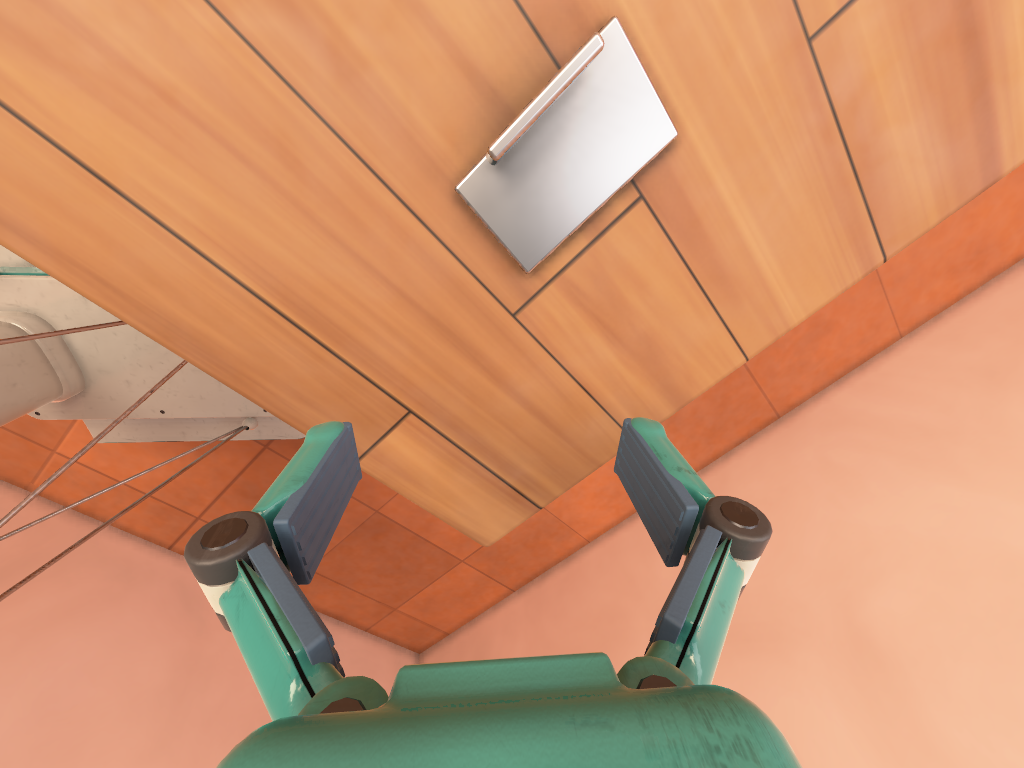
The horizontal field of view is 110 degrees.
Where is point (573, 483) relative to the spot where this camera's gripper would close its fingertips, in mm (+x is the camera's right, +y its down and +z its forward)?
(54, 52, 139)

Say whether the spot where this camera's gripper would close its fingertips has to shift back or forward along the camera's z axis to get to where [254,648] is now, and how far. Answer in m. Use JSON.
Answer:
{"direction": "back", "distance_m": 0.066}

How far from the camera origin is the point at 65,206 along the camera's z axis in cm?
16.5

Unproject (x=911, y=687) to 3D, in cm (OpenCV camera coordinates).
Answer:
(76.0, 57.7, 68.4)

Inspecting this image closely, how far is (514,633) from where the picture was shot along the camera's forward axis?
137.6cm

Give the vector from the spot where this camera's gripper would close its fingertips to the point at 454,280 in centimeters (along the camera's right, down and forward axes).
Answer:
(-2.4, -7.9, 6.1)

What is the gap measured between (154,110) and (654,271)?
0.242 m

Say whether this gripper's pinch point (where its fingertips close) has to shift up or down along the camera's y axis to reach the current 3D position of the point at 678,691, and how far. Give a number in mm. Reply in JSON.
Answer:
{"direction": "down", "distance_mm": 18}

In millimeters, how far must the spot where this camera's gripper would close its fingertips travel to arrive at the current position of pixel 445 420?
108

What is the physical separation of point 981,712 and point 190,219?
1241 mm

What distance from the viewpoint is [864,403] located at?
104.6 cm

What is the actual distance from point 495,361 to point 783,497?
1189mm

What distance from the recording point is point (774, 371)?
1105mm

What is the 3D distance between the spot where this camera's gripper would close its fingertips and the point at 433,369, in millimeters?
99

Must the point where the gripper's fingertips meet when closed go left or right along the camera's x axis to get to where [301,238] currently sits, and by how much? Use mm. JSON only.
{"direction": "left", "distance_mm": 97}

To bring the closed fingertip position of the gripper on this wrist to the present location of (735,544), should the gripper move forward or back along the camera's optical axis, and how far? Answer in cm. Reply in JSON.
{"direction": "back", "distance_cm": 4.8}

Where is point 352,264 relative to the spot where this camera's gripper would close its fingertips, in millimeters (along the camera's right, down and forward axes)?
(-75, -85, 53)

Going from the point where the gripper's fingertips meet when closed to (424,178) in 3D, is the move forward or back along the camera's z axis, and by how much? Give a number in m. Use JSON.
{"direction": "forward", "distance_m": 0.038}

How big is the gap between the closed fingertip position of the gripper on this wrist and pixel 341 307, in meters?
0.124

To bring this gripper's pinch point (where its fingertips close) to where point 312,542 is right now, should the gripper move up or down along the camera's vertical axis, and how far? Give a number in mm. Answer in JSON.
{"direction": "down", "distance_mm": 19}
